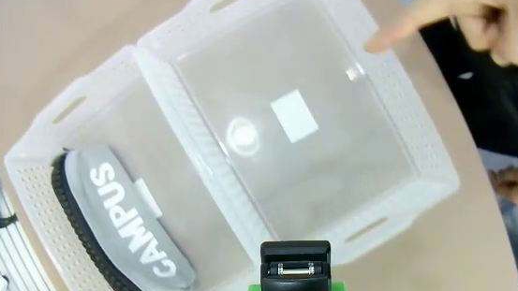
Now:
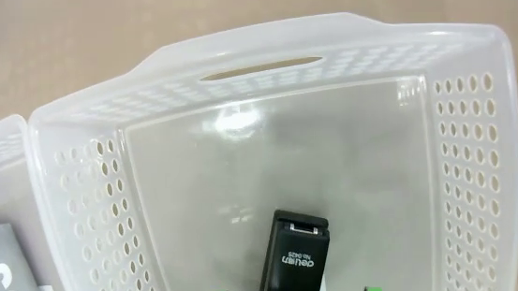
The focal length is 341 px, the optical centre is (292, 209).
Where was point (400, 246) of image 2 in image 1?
[339, 70]
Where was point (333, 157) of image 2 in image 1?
[283, 38]
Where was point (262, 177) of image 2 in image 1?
[252, 59]
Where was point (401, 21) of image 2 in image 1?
out of view
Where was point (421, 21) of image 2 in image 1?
out of view
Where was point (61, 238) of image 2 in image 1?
[161, 89]
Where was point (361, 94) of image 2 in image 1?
[285, 7]
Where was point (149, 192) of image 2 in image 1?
[196, 89]
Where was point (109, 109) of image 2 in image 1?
[171, 38]
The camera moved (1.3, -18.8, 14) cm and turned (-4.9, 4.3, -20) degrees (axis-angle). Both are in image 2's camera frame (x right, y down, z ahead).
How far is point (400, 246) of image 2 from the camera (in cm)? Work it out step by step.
In image 1: (339, 70)
Lens distortion: too large to triangulate
Estimated depth ≈ 21.3 cm
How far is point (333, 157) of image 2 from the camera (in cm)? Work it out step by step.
In image 1: (283, 38)
Lens distortion: too large to triangulate
Estimated depth ≈ 19.7 cm
